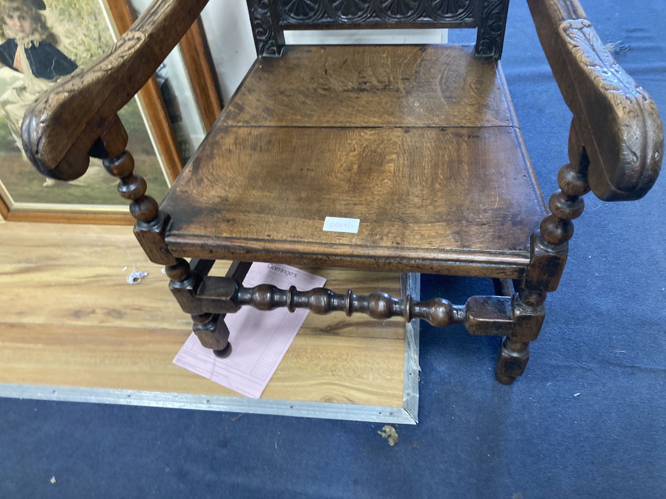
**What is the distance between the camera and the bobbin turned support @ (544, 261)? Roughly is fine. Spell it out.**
Eighty-seven centimetres

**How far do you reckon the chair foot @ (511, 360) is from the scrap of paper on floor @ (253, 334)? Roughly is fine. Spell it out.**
Fifty-one centimetres

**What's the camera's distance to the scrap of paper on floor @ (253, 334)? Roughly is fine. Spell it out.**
One hundred twenty-nine centimetres

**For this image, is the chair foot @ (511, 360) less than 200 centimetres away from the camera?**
Yes

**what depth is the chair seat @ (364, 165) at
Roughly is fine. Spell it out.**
Ninety-nine centimetres

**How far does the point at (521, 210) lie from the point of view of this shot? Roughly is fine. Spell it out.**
Ninety-one centimetres

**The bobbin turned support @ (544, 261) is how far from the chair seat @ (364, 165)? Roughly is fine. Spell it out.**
Thirty-one centimetres

